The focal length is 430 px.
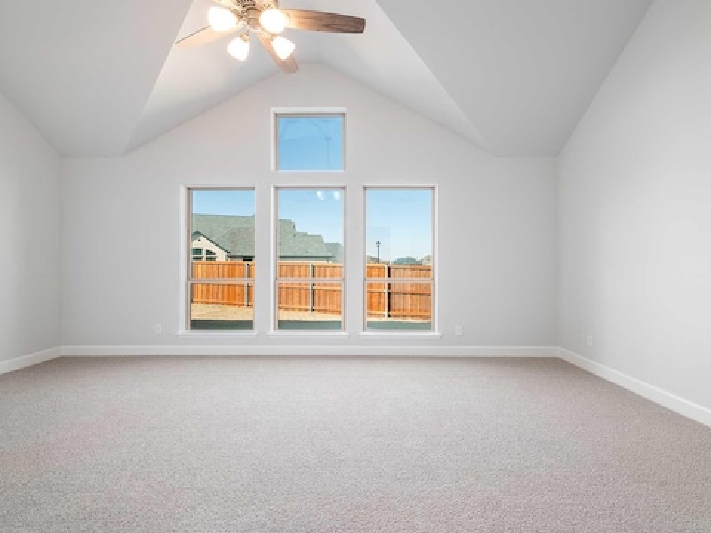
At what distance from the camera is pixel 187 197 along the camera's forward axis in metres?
5.66

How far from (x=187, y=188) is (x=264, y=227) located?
44.7 inches

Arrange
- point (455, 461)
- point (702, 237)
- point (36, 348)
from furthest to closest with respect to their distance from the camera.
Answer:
1. point (36, 348)
2. point (702, 237)
3. point (455, 461)

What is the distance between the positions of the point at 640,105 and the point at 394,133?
265 centimetres

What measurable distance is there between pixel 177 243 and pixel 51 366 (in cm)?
192

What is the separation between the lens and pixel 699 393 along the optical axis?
10.2ft

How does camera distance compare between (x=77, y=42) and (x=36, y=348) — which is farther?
(x=36, y=348)

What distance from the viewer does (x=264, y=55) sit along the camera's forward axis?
16.7 ft

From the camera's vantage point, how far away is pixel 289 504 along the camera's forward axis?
1.92m

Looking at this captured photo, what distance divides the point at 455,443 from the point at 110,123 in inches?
194

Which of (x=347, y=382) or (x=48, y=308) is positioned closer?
(x=347, y=382)

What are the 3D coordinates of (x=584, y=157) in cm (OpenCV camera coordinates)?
(251, -119, 472)

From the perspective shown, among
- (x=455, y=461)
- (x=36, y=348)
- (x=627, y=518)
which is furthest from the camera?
(x=36, y=348)

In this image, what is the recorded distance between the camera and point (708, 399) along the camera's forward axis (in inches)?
120

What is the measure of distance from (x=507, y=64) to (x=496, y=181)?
5.09 feet

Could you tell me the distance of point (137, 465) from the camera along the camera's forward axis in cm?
233

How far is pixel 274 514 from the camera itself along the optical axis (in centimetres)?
184

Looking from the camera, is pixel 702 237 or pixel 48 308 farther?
pixel 48 308

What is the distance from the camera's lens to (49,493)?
203 cm

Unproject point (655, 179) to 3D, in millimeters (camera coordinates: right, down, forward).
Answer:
(2504, -723, 3589)

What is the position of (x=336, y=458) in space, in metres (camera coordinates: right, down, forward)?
(-0.10, 1.08, 2.42)

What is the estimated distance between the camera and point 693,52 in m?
3.15

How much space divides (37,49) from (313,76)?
9.47ft
